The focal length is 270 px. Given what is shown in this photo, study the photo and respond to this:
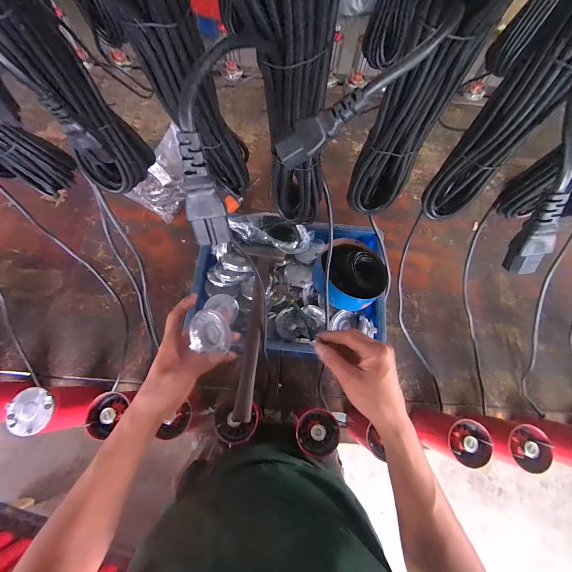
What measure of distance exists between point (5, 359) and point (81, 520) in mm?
561

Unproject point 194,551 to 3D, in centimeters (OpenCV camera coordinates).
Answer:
(-9.7, 28.0, 29.0)

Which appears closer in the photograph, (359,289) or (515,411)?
(359,289)

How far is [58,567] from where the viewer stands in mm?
301

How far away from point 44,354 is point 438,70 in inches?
35.61

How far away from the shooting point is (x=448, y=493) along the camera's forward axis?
1.397 meters

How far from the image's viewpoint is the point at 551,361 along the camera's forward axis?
70.0cm

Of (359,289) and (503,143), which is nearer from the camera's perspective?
(503,143)

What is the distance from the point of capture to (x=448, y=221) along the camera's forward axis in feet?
2.608

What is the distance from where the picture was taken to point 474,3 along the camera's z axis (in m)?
0.188

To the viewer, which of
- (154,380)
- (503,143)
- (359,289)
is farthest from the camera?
(359,289)

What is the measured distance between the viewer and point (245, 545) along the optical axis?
28.3 cm

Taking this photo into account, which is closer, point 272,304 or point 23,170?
point 23,170

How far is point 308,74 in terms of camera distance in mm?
224

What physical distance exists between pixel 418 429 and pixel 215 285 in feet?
1.889

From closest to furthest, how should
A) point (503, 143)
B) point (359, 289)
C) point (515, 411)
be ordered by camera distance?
point (503, 143) → point (359, 289) → point (515, 411)

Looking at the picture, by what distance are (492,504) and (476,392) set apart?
1220 millimetres

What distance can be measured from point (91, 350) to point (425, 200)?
0.803 m

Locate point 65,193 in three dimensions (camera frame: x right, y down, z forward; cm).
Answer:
(-64.8, -27.2, 80.6)

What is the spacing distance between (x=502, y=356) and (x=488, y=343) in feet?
0.151

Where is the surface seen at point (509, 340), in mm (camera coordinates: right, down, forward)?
(585, 143, 719)

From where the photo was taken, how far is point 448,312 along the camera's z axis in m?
0.734

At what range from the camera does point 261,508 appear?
1.073 ft
